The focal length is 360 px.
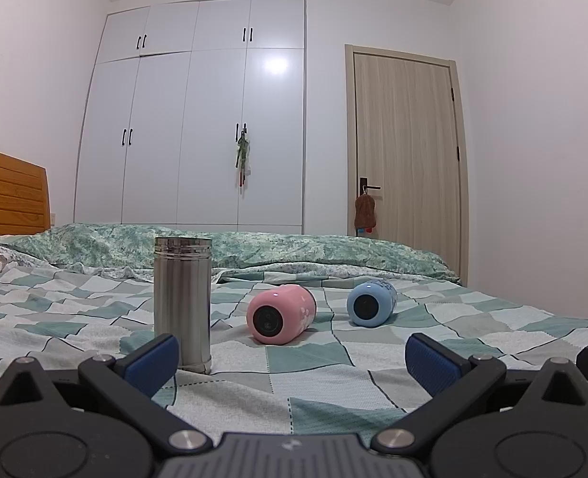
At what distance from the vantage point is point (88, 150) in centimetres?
237.4

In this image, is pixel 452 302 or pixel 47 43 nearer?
pixel 452 302

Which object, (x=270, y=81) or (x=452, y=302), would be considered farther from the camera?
(x=270, y=81)

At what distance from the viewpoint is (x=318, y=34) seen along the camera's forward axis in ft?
8.061

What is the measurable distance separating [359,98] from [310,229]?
104.2 cm

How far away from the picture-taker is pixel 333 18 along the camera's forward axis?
8.092 ft

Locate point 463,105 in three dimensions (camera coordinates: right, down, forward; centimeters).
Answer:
(135.0, -107.5, 248.4)

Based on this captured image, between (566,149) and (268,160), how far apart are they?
1884 millimetres

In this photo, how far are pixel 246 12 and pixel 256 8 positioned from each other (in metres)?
0.091

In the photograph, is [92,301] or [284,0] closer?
[92,301]

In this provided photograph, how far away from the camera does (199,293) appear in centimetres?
35.0

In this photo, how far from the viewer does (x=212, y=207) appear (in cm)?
239.4

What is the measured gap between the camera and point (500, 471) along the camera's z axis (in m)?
0.043

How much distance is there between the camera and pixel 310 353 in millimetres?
433

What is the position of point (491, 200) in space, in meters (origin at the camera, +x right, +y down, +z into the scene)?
(1.384, -0.280, 2.215)

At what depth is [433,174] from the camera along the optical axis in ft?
8.078

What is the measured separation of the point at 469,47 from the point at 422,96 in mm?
625

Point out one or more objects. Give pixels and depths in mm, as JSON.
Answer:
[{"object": "pink cup", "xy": [281, 313], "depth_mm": 486}, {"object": "blue cup", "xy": [371, 303], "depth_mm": 612}, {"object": "steel tumbler", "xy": [182, 308], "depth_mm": 338}]
